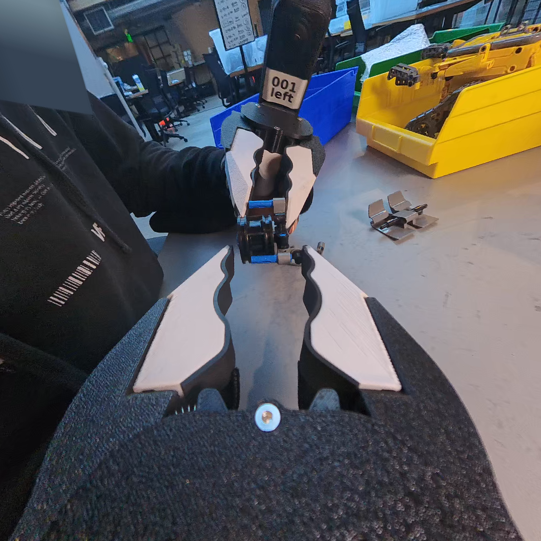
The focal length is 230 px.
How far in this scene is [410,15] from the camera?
223.7 centimetres

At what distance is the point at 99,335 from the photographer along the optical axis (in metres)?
0.193

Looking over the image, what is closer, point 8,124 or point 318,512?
point 318,512

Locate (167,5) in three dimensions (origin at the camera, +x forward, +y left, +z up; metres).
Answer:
(4.615, 2.094, 5.383)

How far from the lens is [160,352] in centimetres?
7.0

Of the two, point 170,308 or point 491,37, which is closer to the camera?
point 170,308

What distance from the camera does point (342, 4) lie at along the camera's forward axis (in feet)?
12.139

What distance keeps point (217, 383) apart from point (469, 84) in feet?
1.494

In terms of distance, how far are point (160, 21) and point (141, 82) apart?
254.8cm

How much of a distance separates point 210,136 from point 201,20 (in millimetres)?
3268

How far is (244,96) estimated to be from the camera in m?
2.825

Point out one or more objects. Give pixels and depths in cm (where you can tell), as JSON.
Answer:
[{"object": "blue bin", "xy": [330, 96], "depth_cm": 44.2}, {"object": "yellow bin", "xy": [439, 140], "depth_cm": 26.8}, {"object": "green bin", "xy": [468, 32]}, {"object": "grey table", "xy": [439, 293], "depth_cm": 19.2}]

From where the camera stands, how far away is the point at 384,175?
34.9cm

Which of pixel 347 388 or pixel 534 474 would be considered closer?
pixel 347 388

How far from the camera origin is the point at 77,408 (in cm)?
5.7

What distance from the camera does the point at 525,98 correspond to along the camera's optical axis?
0.252 metres

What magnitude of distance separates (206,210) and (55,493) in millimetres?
340

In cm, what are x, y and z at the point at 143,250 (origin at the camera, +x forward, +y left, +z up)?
(27.6, 15.4, 2.5)
